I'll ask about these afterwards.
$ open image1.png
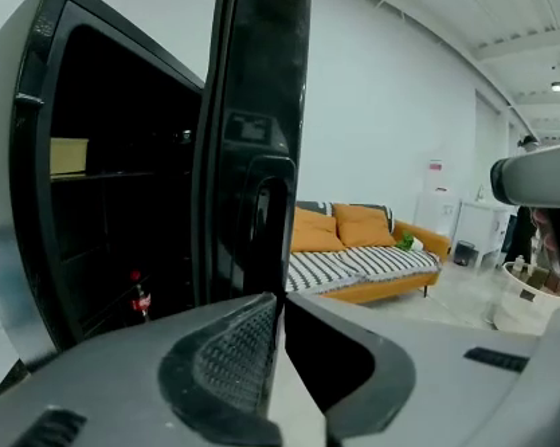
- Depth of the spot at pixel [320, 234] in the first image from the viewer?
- 1.37 metres
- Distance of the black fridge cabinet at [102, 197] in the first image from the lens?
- 0.42 metres
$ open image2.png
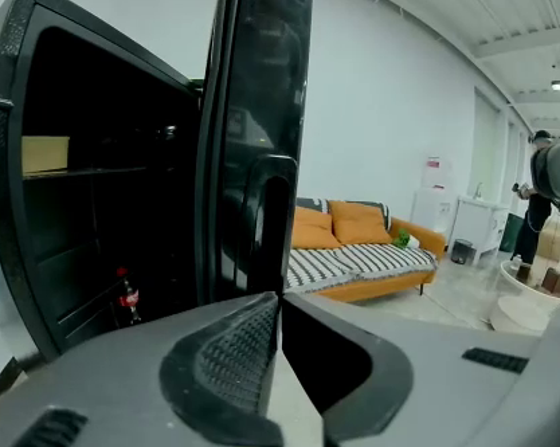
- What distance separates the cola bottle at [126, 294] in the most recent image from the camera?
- 0.43 metres
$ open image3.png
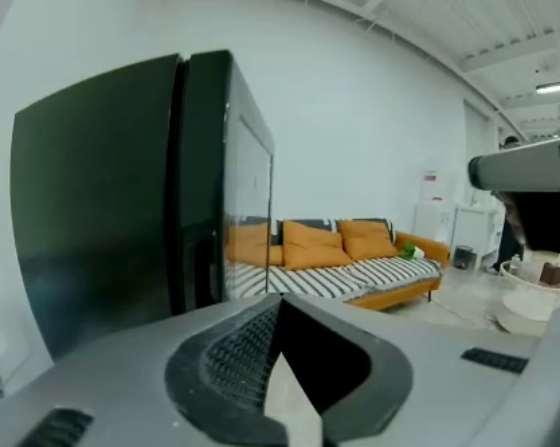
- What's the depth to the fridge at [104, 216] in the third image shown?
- 0.16 metres
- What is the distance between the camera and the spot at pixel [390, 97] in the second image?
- 1.49 metres
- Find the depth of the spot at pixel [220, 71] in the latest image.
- 0.13 metres
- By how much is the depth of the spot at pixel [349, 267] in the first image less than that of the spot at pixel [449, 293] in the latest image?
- 0.50 metres
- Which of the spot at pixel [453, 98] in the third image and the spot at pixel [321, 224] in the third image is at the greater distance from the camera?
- The spot at pixel [453, 98] in the third image
